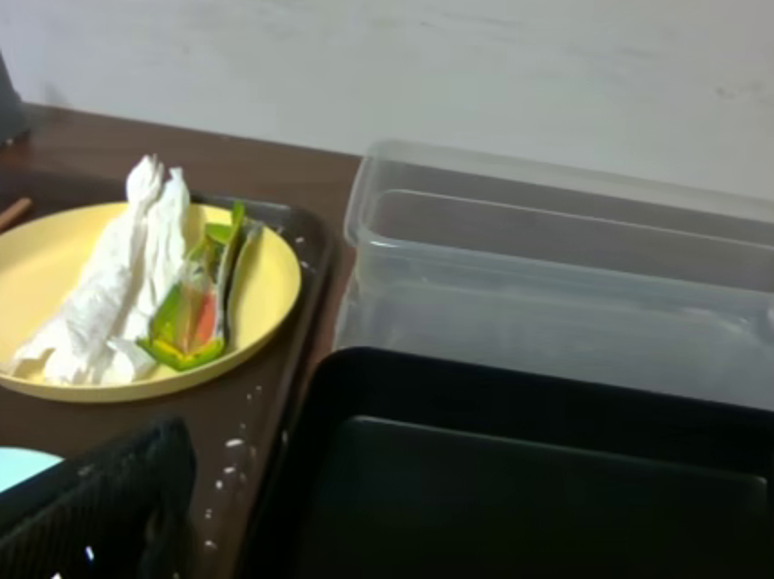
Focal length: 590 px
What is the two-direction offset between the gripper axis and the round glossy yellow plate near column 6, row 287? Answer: left: 27.1 cm and down: 8.7 cm
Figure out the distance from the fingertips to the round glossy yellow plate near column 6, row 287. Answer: 36.1 cm
